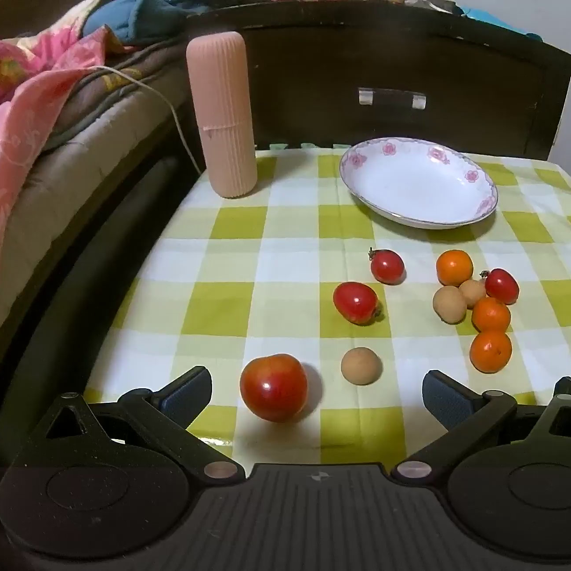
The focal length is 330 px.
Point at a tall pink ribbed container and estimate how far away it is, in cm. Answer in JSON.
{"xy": [223, 114], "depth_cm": 28.0}
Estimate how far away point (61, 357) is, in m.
0.193
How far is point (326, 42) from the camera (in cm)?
33.0
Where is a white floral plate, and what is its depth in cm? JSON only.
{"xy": [416, 182], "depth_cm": 37.7}
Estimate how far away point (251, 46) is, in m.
0.335
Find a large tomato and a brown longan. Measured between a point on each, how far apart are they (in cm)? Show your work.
Large tomato: at (273, 387), depth: about 18.4 cm
Brown longan: at (361, 365), depth: about 21.5 cm
Gap in the image plane: about 5.5 cm
Depth gap = 21.5 - 18.4 = 3.1 cm
Total distance = sqrt(gap in the image plane^2 + depth gap^2) = sqrt(5.5^2 + 3.1^2) = 6.3 cm
